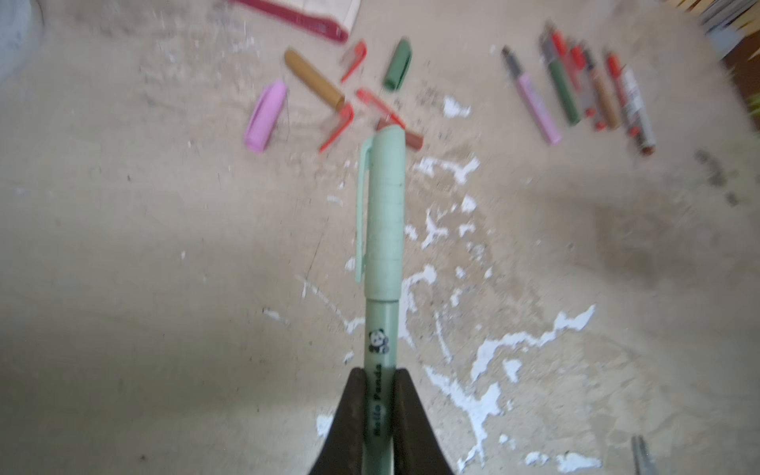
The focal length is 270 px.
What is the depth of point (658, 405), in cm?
23.0
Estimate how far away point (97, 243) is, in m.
0.160
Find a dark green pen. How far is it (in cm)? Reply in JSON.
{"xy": [558, 71], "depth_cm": 31.6}
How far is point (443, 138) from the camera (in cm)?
25.2
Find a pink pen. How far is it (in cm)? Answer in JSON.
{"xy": [534, 103], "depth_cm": 28.9}
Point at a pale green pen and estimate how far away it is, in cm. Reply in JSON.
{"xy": [384, 149], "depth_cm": 9.0}
